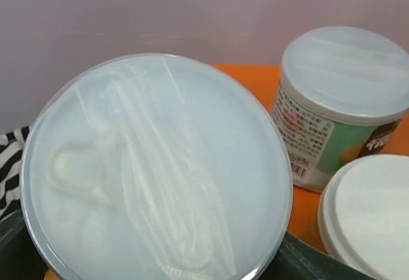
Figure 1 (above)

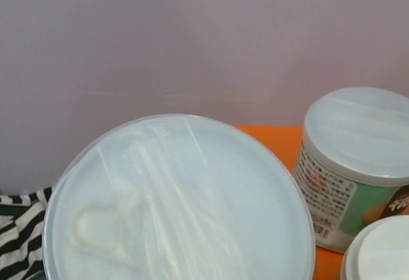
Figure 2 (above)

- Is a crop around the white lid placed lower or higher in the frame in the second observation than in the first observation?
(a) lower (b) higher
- (a) lower
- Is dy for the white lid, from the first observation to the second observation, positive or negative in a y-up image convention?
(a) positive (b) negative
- (b) negative
